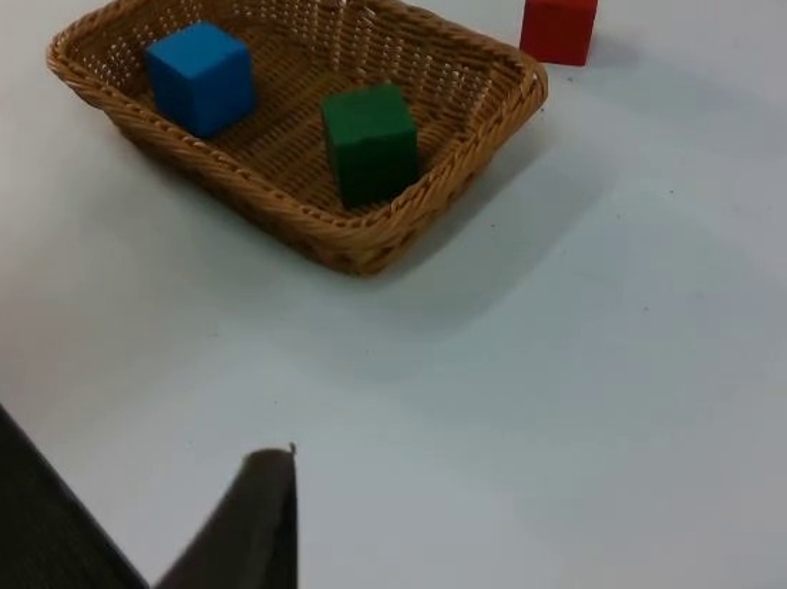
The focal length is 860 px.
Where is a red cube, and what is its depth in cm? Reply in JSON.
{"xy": [560, 13], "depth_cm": 60.9}
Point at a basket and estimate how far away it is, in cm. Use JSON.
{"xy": [360, 252], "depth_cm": 48.2}
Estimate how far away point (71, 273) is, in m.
0.526
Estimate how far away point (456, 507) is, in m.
0.415
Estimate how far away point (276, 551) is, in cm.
9.0
